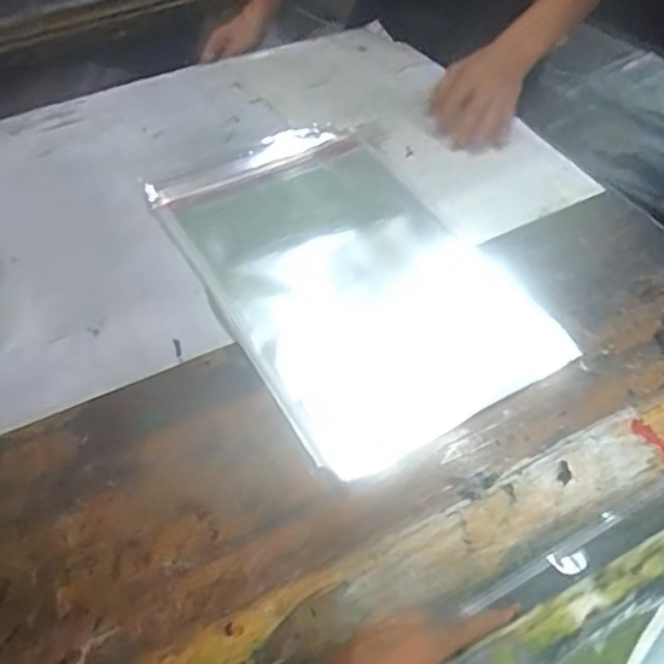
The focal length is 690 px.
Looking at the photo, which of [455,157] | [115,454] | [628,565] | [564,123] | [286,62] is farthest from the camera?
[564,123]

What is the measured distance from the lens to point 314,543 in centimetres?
50.3

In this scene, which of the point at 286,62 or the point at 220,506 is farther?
the point at 286,62

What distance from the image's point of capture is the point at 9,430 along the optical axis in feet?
1.859

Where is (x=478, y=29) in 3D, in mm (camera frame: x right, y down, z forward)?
(215, -443, 1010)

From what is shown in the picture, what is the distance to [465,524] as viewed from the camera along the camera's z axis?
1.690 feet

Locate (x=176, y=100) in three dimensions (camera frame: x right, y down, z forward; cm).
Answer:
(-19.5, -29.1, 87.0)

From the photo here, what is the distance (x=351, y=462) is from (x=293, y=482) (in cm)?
4.8

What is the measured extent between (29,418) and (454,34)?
2.682 feet

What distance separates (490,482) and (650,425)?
0.495 feet

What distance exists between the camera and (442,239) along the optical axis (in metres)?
0.719

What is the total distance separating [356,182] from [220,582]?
1.475ft

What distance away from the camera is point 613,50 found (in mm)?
1673

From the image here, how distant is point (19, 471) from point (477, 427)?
367 millimetres

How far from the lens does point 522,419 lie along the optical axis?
57.8 cm

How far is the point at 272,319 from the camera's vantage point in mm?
633

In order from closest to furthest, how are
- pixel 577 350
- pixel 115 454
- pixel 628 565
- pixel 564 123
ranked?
pixel 628 565
pixel 115 454
pixel 577 350
pixel 564 123

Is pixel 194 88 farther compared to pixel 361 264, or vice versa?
pixel 194 88

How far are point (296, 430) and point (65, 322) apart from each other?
23.7 centimetres

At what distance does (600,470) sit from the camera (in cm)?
54.8

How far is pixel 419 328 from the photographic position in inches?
24.92

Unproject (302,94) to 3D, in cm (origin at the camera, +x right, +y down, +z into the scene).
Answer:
(-3.8, -30.8, 89.7)

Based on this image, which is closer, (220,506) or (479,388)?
(220,506)
